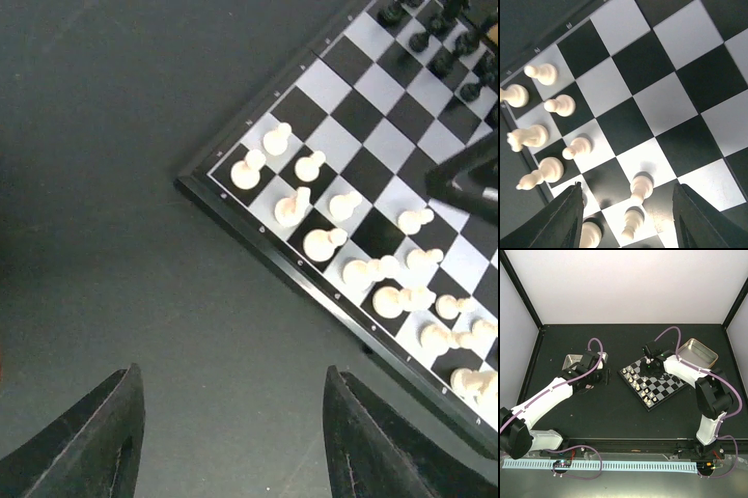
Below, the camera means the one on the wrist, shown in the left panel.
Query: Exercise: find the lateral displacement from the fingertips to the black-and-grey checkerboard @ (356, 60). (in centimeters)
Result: right: 8.7cm
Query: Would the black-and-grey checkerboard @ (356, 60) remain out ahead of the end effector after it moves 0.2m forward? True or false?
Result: true
